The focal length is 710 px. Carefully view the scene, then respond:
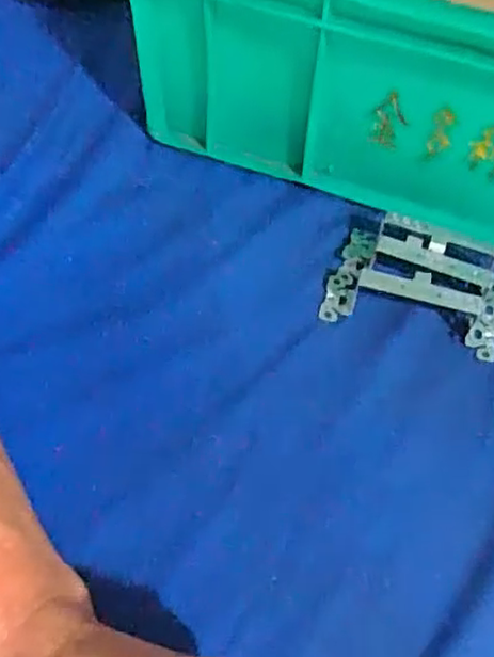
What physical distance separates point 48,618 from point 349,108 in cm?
32.3

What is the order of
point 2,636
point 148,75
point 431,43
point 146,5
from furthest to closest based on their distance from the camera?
point 148,75, point 146,5, point 431,43, point 2,636

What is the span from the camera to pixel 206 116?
0.483 metres

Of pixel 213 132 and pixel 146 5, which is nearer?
pixel 146 5

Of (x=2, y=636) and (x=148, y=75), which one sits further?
(x=148, y=75)

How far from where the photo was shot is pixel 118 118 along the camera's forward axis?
1.688 feet

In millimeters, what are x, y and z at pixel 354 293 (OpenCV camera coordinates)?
(66, -21, 427)

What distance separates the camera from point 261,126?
0.473 m

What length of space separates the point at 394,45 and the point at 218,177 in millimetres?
150

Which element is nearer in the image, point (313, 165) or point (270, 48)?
point (270, 48)

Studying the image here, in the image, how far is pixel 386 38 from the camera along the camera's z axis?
0.377 metres

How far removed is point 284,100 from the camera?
44.9cm

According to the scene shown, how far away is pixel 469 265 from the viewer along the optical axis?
41.0cm

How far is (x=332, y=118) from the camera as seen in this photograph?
443mm

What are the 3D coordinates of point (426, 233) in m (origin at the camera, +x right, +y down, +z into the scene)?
(0.107, -0.057, 0.420)

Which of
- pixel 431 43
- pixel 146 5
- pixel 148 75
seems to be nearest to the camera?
pixel 431 43

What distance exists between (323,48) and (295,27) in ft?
0.065

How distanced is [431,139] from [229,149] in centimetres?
13.8

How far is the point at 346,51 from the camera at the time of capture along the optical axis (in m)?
0.396

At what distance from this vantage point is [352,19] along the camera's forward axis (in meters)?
0.377

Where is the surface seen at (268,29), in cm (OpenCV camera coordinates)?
(1.2, -16.7, 40.2)

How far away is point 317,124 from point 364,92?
42mm

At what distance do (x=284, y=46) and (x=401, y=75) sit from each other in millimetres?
69
